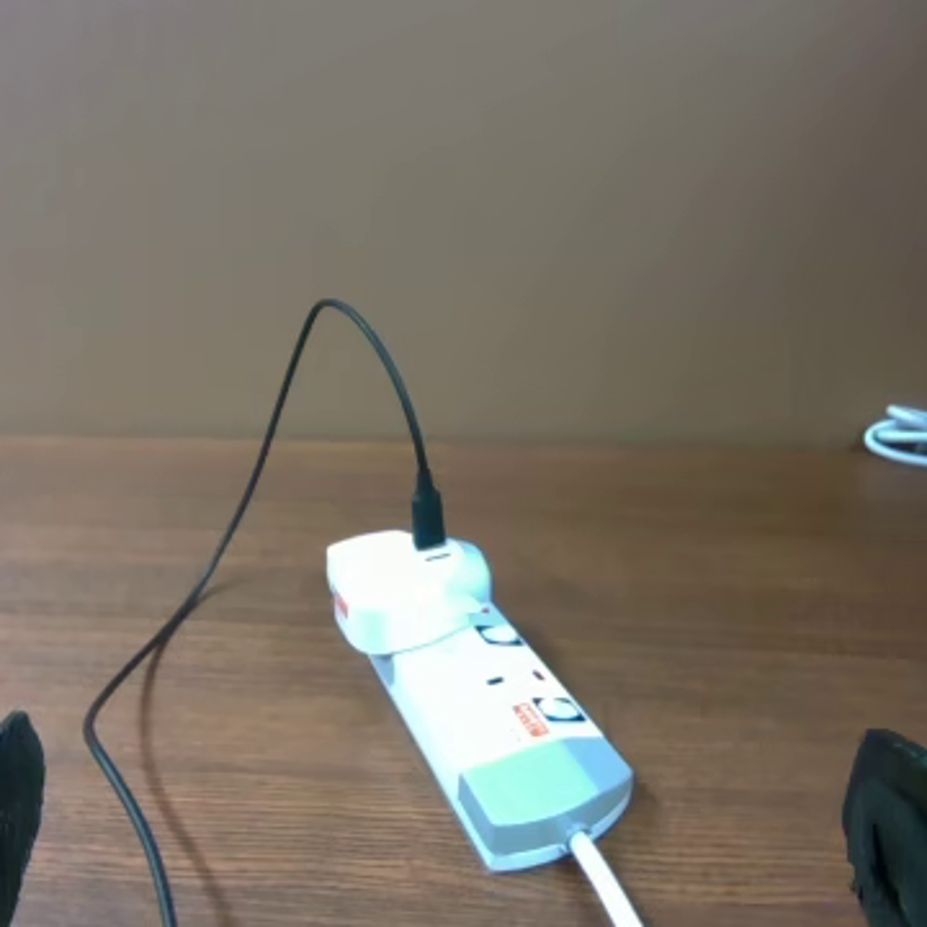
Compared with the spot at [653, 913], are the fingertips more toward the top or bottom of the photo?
Top.
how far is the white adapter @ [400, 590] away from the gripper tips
Roughly 269 mm.
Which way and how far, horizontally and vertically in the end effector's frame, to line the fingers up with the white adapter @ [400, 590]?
21 mm to the left, 130 mm down.
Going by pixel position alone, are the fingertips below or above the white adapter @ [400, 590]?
Below.
